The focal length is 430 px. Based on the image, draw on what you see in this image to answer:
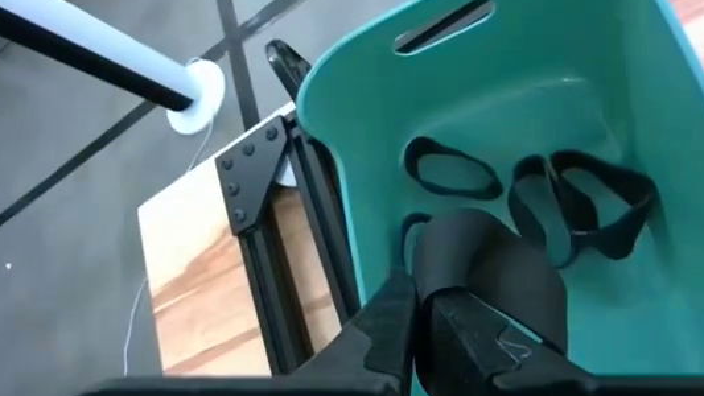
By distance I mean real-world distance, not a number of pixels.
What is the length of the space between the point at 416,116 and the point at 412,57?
1.45 inches

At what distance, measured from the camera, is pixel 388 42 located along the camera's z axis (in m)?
0.194

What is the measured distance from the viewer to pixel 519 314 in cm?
9.6

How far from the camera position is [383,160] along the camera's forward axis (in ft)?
0.759

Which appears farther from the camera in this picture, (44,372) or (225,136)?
(44,372)

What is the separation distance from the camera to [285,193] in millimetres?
285

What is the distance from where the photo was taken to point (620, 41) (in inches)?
6.64

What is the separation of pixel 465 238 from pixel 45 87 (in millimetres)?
2637

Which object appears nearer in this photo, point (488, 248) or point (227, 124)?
point (488, 248)

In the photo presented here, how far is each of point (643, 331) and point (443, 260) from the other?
0.135 metres

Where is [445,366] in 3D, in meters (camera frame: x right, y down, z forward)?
(0.017, 0.031, 0.076)

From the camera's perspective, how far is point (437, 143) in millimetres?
233

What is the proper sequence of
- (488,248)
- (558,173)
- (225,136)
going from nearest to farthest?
(488,248) < (558,173) < (225,136)

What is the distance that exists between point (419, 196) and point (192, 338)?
196 mm

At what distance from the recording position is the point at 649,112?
6.36 inches

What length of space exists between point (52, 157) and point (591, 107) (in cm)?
235.5

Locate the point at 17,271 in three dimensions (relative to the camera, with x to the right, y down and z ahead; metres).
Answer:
(-1.512, 0.334, 2.005)

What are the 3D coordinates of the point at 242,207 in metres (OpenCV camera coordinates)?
(-0.069, 0.006, 0.277)

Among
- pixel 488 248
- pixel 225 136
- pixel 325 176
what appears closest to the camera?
pixel 488 248

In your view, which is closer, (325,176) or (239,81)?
(325,176)

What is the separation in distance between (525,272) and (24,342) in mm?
2348

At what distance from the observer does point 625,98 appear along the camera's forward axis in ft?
0.596

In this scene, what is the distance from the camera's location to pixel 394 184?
9.17 inches
